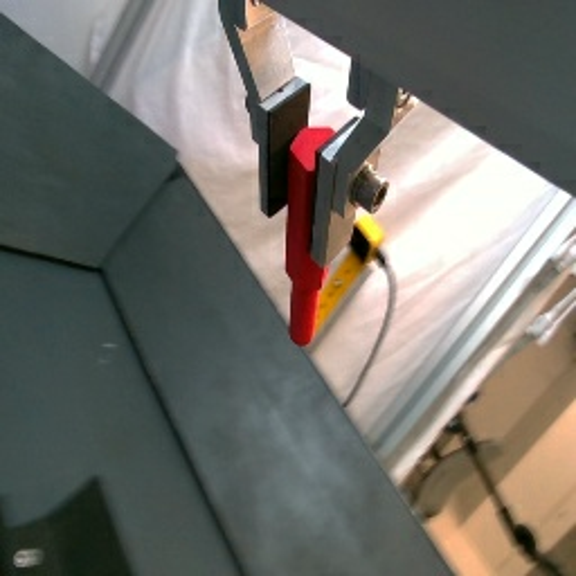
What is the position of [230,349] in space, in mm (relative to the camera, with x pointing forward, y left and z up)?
(514, 74, -65)

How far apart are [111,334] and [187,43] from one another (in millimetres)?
503

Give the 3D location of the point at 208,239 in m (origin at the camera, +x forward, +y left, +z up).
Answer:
(0.602, 0.125, 0.065)

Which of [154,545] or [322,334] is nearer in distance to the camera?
[154,545]

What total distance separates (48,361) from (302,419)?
30.9 cm

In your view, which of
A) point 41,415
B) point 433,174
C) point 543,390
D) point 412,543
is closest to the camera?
point 41,415

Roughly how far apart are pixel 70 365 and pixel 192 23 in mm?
593

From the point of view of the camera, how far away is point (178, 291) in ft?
1.80

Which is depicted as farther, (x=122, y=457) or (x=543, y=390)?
(x=543, y=390)

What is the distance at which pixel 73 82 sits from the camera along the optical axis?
0.49 meters

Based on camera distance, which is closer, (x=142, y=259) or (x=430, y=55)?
(x=430, y=55)

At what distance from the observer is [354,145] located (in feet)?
0.34

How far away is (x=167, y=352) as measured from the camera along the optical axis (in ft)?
1.64

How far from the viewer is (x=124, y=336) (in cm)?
50.1

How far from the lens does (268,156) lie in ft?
0.42

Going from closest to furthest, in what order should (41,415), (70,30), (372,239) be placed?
(41,415) < (372,239) < (70,30)

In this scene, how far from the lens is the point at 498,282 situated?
1.590 feet

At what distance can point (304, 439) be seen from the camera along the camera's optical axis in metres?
0.47

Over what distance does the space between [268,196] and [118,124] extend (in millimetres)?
522

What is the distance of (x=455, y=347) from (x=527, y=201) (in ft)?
0.63

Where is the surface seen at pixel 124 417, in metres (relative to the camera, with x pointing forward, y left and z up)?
(0.410, 0.183, -0.112)

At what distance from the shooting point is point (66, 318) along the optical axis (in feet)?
1.44

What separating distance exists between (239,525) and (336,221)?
0.37 m
